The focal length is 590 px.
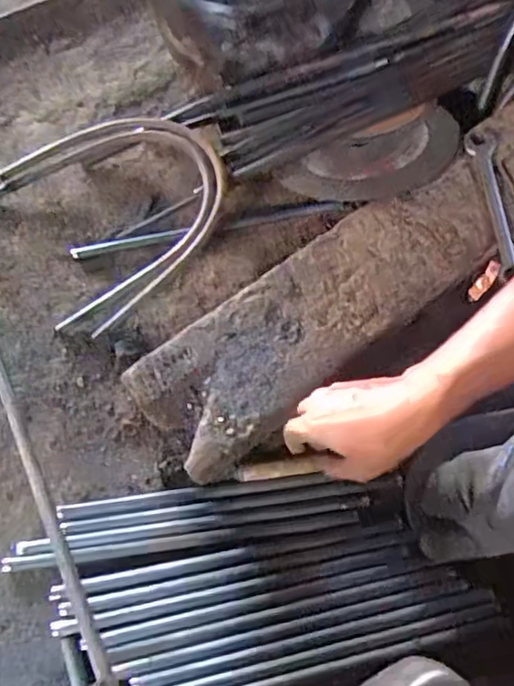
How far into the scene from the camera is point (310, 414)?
488 millimetres

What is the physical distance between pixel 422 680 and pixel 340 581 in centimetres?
10.0

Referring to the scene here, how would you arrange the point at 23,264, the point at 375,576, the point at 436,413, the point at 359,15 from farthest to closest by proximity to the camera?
the point at 359,15
the point at 23,264
the point at 375,576
the point at 436,413

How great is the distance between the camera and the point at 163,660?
482 mm

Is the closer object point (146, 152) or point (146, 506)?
point (146, 506)

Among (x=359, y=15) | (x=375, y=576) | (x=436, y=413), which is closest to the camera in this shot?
(x=436, y=413)

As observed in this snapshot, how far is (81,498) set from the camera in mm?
536

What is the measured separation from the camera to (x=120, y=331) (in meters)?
0.614

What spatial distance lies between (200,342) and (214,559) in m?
0.194

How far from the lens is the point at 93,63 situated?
797 mm

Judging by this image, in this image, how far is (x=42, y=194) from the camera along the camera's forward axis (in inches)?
27.31

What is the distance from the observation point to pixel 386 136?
2.184 feet

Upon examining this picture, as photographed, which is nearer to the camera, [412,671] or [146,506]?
[412,671]

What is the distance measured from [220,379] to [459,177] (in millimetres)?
341

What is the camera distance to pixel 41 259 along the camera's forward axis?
0.652m

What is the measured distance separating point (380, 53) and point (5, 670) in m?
0.749

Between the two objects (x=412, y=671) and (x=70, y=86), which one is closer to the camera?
(x=412, y=671)

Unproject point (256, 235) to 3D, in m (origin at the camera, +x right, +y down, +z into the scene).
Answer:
(-0.001, -0.123, 0.667)

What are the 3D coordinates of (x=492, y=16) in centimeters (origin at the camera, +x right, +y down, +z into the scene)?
(29.6, -40.9, 72.7)

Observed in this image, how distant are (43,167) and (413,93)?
45.3cm

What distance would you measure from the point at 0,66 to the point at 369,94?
48.7cm

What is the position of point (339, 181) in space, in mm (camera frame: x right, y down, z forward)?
(91, -178, 641)

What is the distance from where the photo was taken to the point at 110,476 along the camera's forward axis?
0.547 m
